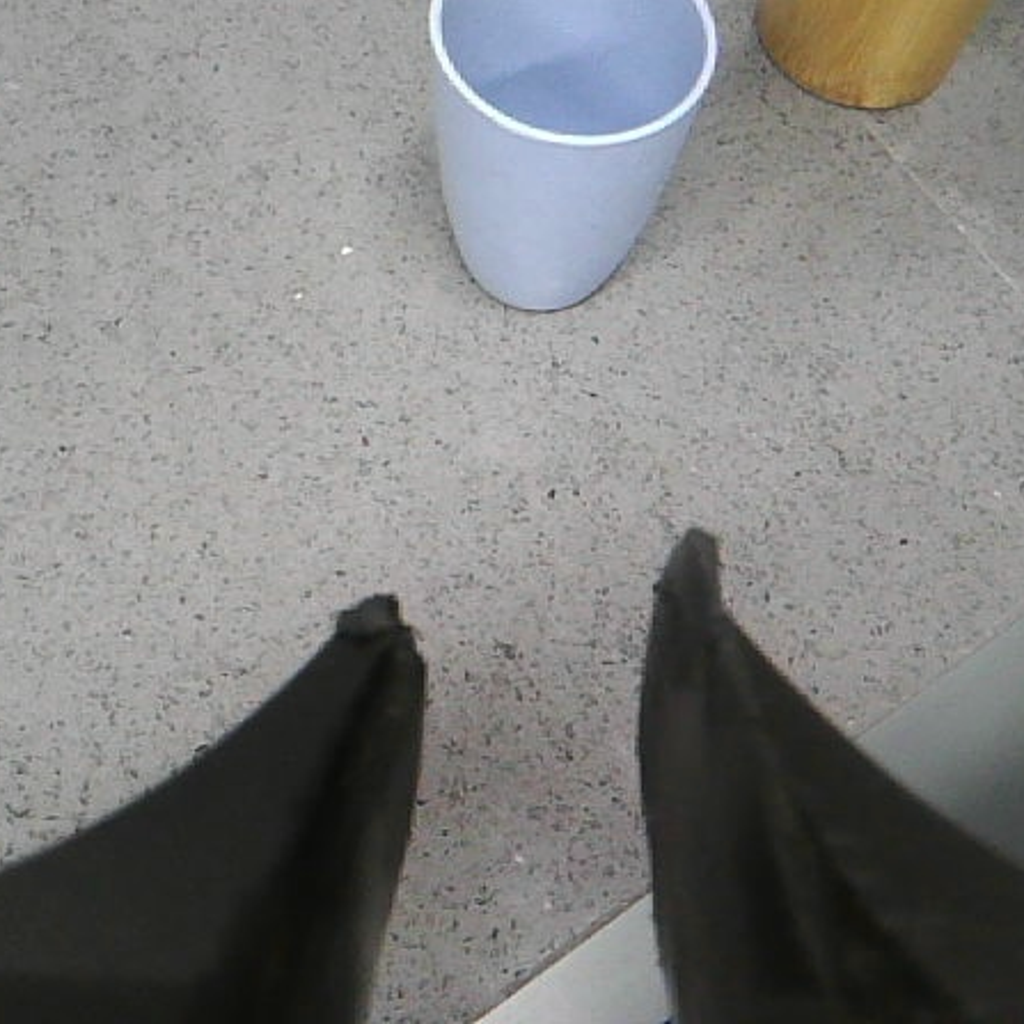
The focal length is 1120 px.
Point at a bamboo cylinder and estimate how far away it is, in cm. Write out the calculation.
Location: (871, 5)
Endpoints: (759, 16), (979, 16)
Size in the image = 979 − 759 = 220 px
Actual size ≈ 8.1 cm
Distance from the camera = focal length × actual size ÷ size in the image = 1120 × 8.1 ÷ 220 = 41.2 cm
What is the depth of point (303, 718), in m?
0.091
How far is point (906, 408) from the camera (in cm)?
38.9
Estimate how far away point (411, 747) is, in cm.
11.7
